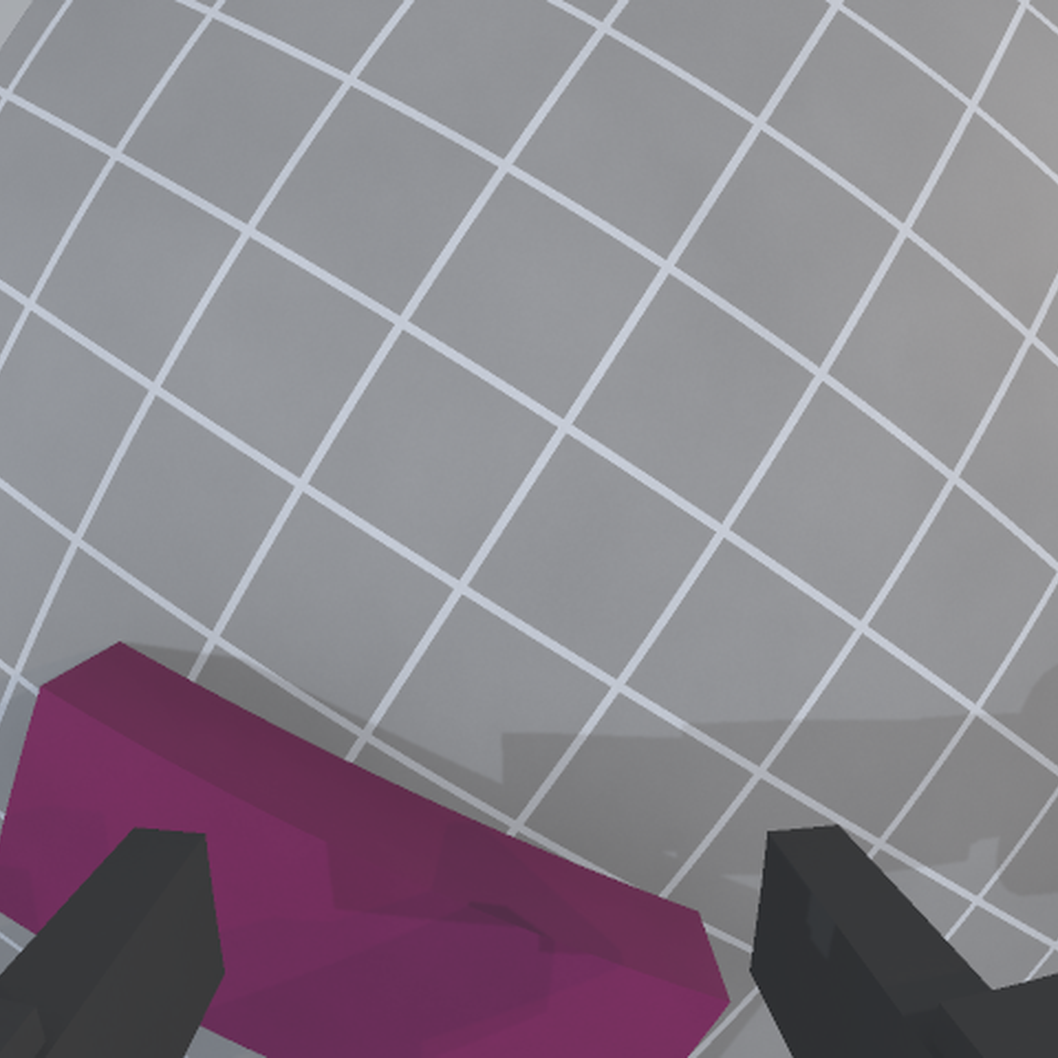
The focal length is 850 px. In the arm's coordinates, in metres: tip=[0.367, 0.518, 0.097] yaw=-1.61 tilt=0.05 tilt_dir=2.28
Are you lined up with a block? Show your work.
Block: pixel (344, 889)
Going straight down, the gripper lands at: (496, 764)
Gap right in the picture ≈ -0.026 m
Gap up in the picture ≈ -0.010 m
Picture right, in the arm's axes = (cos(yaw), sin(yaw)) = (cos(-1.61), sin(-1.61)) = (-0.039, -0.999)
Picture up, in the arm's axes = (-sin(yaw), cos(yaw)) = (0.999, -0.039)
Move = gap right × picture right + gap up × picture up = -0.026 × (-0.039, -0.999) + (-0.010) × (0.999, -0.039) = (-0.009, 0.026) m
Goal = tip + move = (0.367, 0.518) + (-0.009, 0.026) = (0.358, 0.544) m
Length of the move = √((-0.009)² + 0.026²) = 0.028 m
Lined up (within 0.02 m)? 0.028 ≥ 0.02, so no
